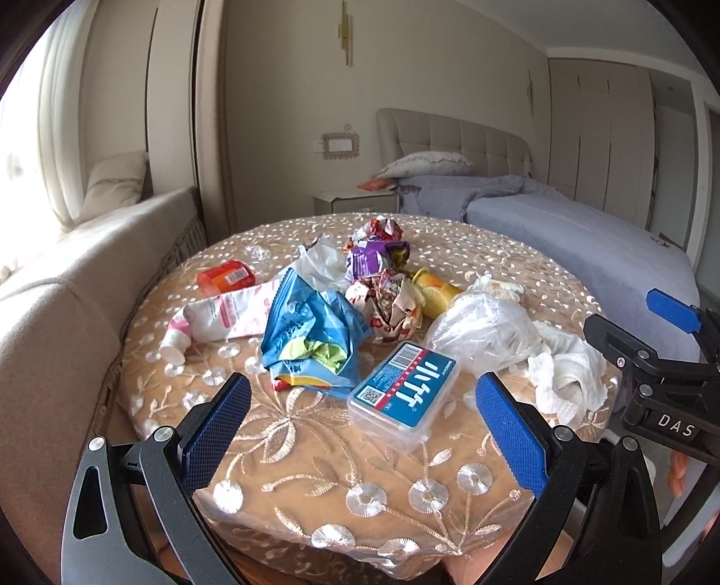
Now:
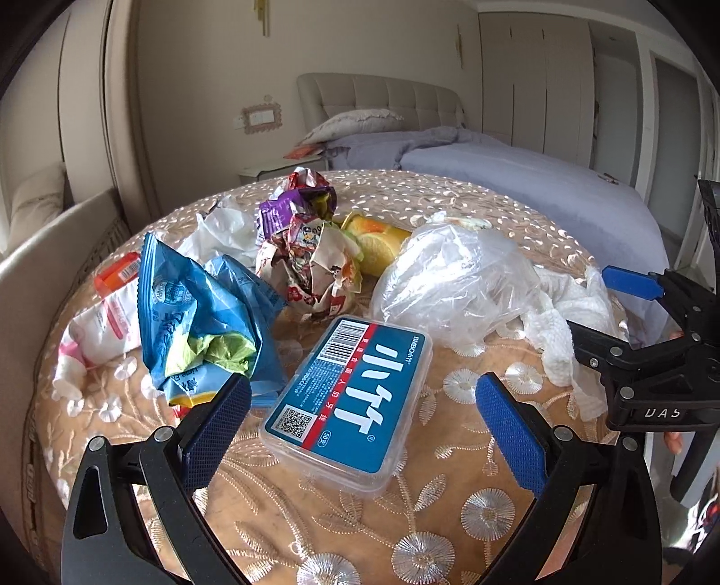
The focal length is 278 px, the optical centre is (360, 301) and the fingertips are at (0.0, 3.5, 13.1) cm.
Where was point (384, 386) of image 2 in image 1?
[426, 384]
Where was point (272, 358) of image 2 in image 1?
[355, 364]
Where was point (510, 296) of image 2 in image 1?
[519, 345]
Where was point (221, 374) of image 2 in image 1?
[319, 367]
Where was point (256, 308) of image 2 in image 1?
[352, 331]
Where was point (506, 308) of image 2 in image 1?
[514, 353]
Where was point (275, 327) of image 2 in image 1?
[361, 345]
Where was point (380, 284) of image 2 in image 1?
[434, 324]
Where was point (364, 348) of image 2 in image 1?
[418, 362]
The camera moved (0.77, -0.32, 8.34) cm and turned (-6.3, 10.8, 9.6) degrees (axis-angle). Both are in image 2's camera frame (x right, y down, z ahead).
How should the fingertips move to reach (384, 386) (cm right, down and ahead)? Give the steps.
Match in image 1: (426, 384)
Lens distortion: small
Without the rotation = (426, 384) rotated by (6.3, -10.8, -9.6) degrees = (381, 343)
Shift in y = 343 − 386 = -43 px
Pixels from centre = 343 − 301 = 42 px
Depth = (focal length × move down − pixels from centre × move ahead) ÷ shift = (278 × (-0.32) − 42 × 8.34) ÷ (-43) = (-88.96 − 350.28) ÷ (-43) = -439.24 ÷ (-43) = 10.2 cm
Right of the camera = (x − centre x) × depth ÷ focal length = (384 − 360) × 10.2 ÷ 278 = 0.9 cm
Down from the camera = (y − centre y) × depth ÷ focal length = (386 − 301) × 10.2 ÷ 278 = 3.1 cm
From the fingertips = (right, down, depth) − fingertips = (0.9, 3.1, 10.2) − (0.0, 3.5, 13.1) = (0.9, -0.4, -2.9) cm
Between the fingers? maybe
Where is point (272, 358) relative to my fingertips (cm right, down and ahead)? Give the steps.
Match in image 1: (355, 364)
Lens distortion: too large to triangulate
Estimated depth ≈ 12.9 cm
Right of the camera ≈ -4.3 cm
Down from the camera ≈ 2.8 cm
From the fingertips = (right, down, depth) − fingertips = (-4.3, 2.8, 12.9) − (0.0, 3.5, 13.1) = (-4.3, -0.7, -0.2) cm
Between the fingers? maybe
